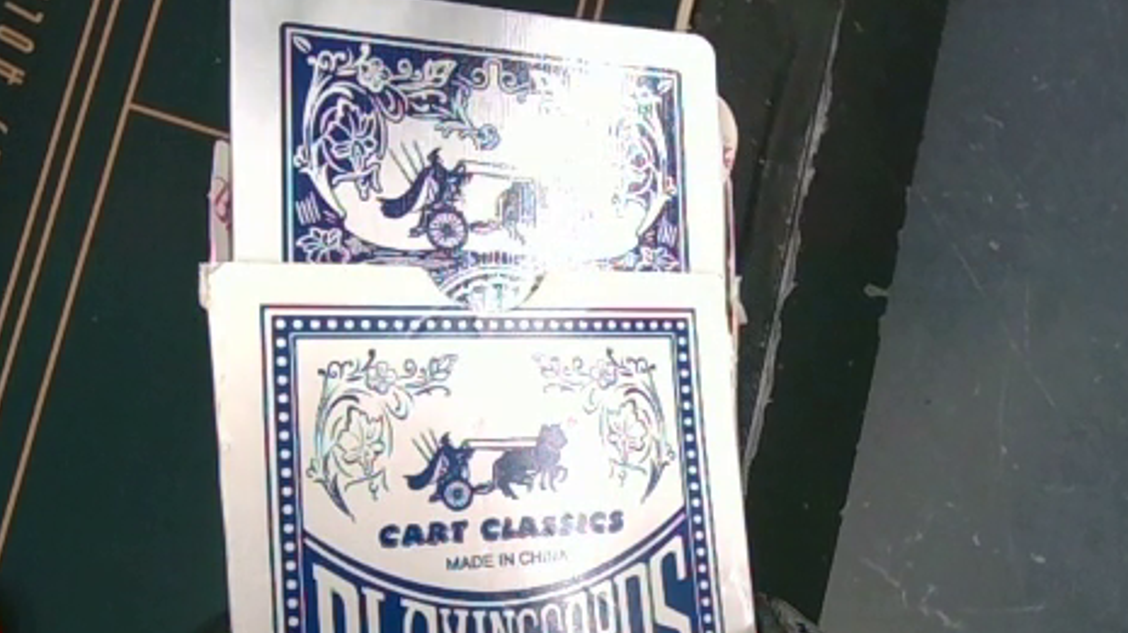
Tell me how long the blue-backed card @ [479, 144] is, end to end. (Unit: centimetres) No need to be exact. Just the number.
Answer: 6
